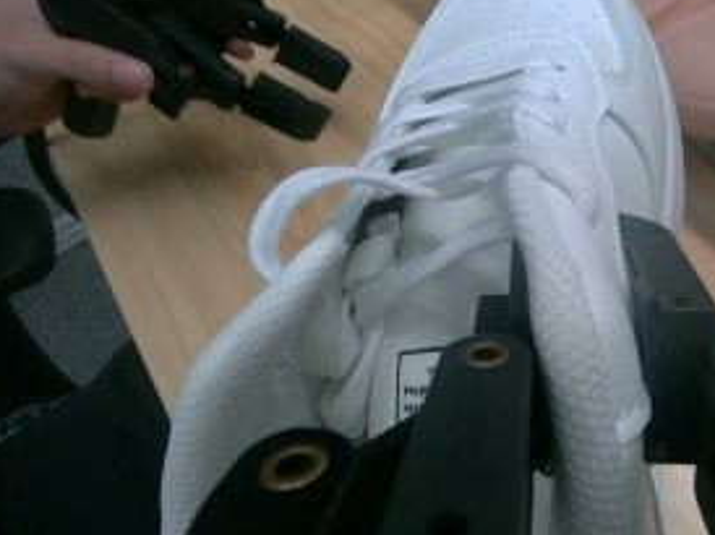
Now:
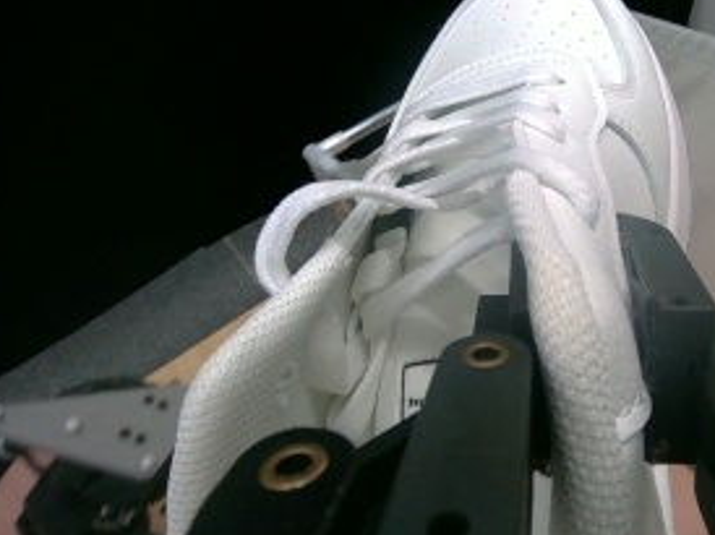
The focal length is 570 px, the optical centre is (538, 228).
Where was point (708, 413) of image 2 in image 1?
on the gripper
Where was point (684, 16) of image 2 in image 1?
out of view
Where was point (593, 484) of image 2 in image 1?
moved
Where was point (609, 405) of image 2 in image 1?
moved
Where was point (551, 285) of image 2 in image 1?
moved
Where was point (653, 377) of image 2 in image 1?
on the gripper
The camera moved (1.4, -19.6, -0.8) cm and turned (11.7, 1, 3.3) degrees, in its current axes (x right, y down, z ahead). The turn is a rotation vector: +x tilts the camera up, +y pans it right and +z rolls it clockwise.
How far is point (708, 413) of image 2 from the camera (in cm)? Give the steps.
Match in image 1: it moves with the camera, so can't triangulate
Depth ≈ 7.2 cm
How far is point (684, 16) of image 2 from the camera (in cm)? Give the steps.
Match in image 1: out of view, so can't triangulate
Depth ≈ 180.9 cm
